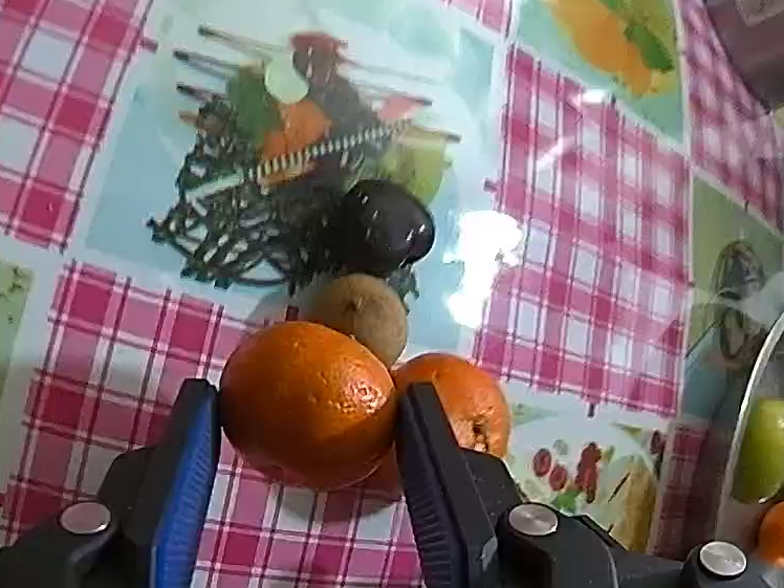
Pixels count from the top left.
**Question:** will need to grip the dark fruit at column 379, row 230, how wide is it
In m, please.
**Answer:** 0.027 meters

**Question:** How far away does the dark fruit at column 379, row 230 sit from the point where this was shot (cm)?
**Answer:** 16.7 centimeters

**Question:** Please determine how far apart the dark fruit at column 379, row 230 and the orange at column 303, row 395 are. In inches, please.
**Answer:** 2.6 inches

